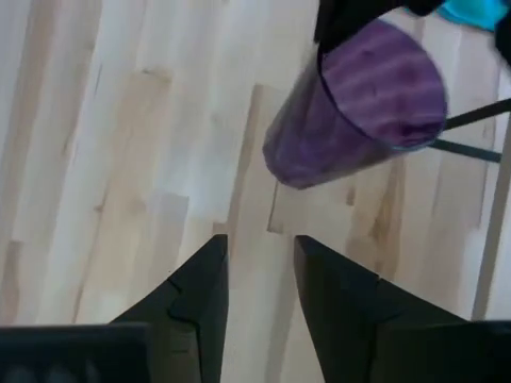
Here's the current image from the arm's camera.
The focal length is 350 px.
| sideways and up-down end effector shift to the purple tumbler (centimeters) | 8 to the right / 2 up |
| the purple tumbler depth along approach from the jaw tips (centimeters) | 15 |
